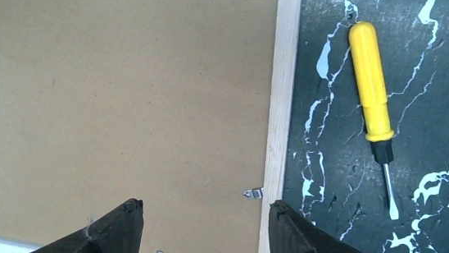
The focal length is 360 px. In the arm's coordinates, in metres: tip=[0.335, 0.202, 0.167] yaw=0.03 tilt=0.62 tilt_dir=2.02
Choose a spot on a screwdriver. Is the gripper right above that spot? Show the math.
Screwdriver: pixel (362, 33)
Going straight down, the gripper lands at: (258, 133)
Error right in the image ≈ 0.068 m
Error up in the image ≈ 0.074 m
Image right, in the arm's axes = (cos(yaw), sin(yaw)) = (cos(0.03), sin(0.03)) = (1.000, 0.030)
Image up, in the arm's axes = (-sin(yaw), cos(yaw)) = (-0.030, 1.000)
Move = error right × image right + error up × image up = 0.068 × (1.000, 0.030) + 0.074 × (-0.030, 1.000) = (0.066, 0.076) m
Target = tip + move = (0.335, 0.202) + (0.066, 0.076) = (0.401, 0.278) m
Length of the move = √(0.066² + 0.076²) = 0.101 m
Lined up (within 0.02 m)? 0.101 ≥ 0.02, so no
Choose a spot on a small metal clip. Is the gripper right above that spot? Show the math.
Small metal clip: pixel (159, 251)
Going straight down, the gripper lands at: (258, 133)
Error right in the image ≈ -0.093 m
Error up in the image ≈ -0.122 m
Image right, in the arm's axes = (cos(yaw), sin(yaw)) = (cos(0.03), sin(0.03)) = (1.000, 0.030)
Image up, in the arm's axes = (-sin(yaw), cos(yaw)) = (-0.030, 1.000)
Move = error right × image right + error up × image up = -0.093 × (1.000, 0.030) + (-0.122) × (-0.030, 1.000) = (-0.089, -0.125) m
Target = tip + move = (0.335, 0.202) + (-0.089, -0.125) = (0.246, 0.077) m
Length of the move = √((-0.089)² + (-0.125)²) = 0.153 m
Lined up (within 0.02 m)? 0.153 ≥ 0.02, so no
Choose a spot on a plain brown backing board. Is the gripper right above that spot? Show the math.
Plain brown backing board: pixel (109, 58)
Going straight down, the gripper lands at: (258, 133)
Error right in the image ≈ -0.123 m
Error up in the image ≈ 0.056 m
Image right, in the arm's axes = (cos(yaw), sin(yaw)) = (cos(0.03), sin(0.03)) = (1.000, 0.030)
Image up, in the arm's axes = (-sin(yaw), cos(yaw)) = (-0.030, 1.000)
Move = error right × image right + error up × image up = -0.123 × (1.000, 0.030) + 0.056 × (-0.030, 1.000) = (-0.125, 0.052) m
Target = tip + move = (0.335, 0.202) + (-0.125, 0.052) = (0.210, 0.254) m
Length of the move = √((-0.125)² + 0.052²) = 0.135 m
Lined up (within 0.02 m)? 0.135 ≥ 0.02, so no
